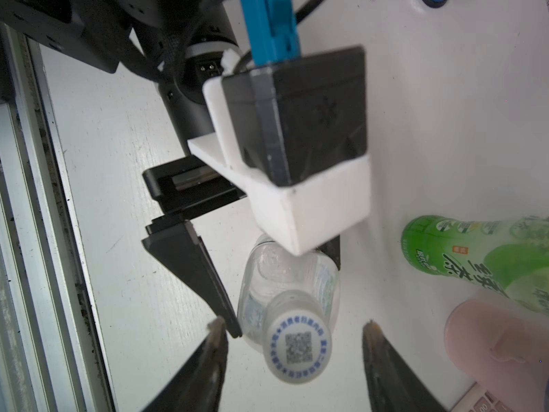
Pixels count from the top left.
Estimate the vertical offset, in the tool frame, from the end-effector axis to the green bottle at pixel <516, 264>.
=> For the arm to point straight at the green bottle at pixel <516, 264>, its up/down shift in the gripper's own frame is 0.020 metres down.
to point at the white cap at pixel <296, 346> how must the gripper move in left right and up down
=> The offset is 0.001 metres right and 0.003 metres down.
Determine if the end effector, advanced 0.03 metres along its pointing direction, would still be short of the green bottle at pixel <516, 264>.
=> yes
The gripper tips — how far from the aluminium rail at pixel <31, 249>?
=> Around 0.353 metres to the aluminium rail at pixel <31, 249>.
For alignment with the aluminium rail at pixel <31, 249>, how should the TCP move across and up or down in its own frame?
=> Aligning the claw with the aluminium rail at pixel <31, 249> in the end effector's frame takes 0.308 metres left and 0.077 metres down.
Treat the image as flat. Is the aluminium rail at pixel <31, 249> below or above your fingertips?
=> The aluminium rail at pixel <31, 249> appears above the fingertips in the image.
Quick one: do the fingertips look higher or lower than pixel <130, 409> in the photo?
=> In the photo, the fingertips appear higher than pixel <130, 409>.
